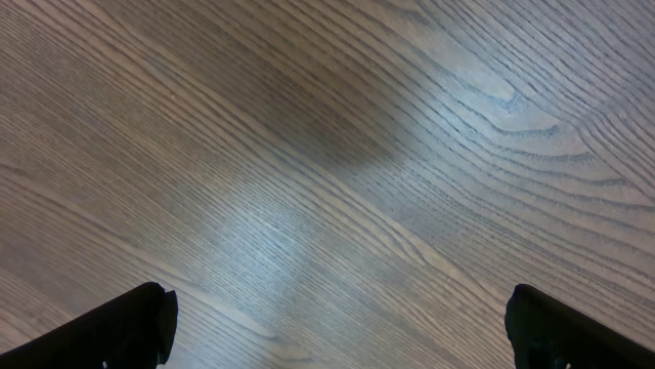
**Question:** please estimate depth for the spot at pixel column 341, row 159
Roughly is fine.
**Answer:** ~0.25m

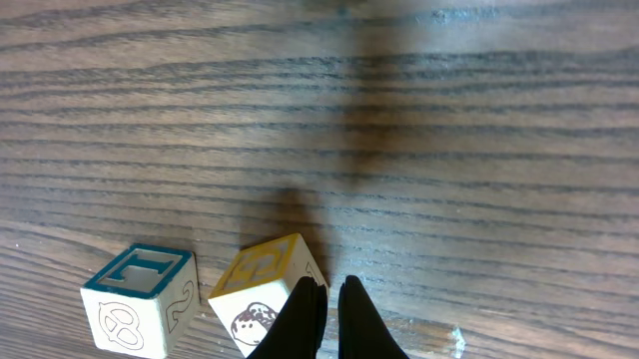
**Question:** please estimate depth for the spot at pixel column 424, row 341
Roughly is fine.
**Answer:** ~0.14m

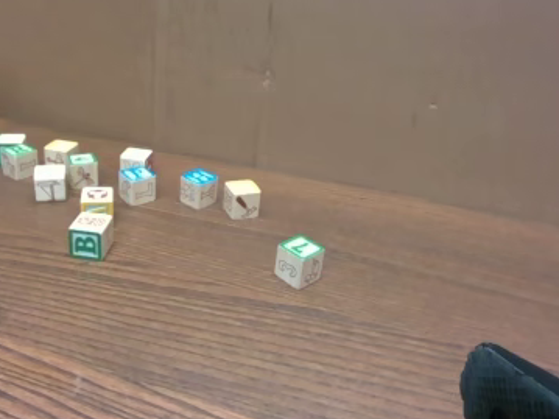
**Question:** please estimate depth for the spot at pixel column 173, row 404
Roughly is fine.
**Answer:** ~0.31m

